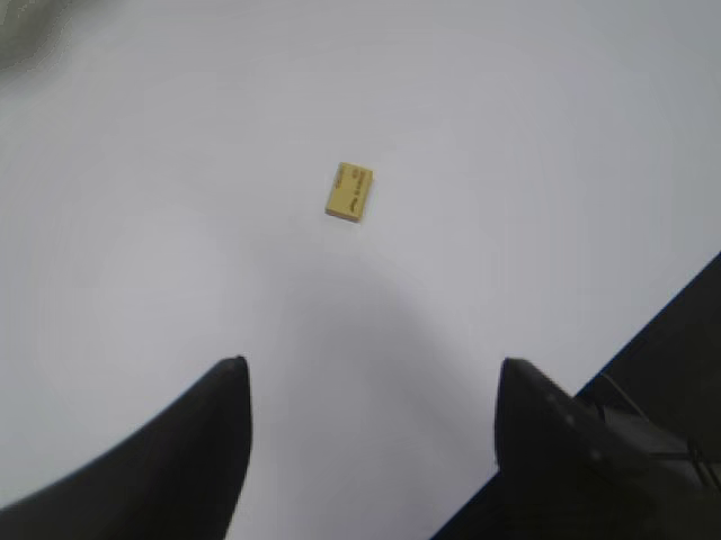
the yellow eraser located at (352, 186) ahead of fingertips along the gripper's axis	0.219 metres
